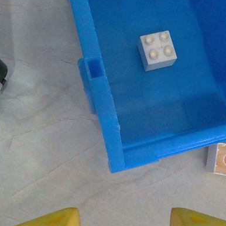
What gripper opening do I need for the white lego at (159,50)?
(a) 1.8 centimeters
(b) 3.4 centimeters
b
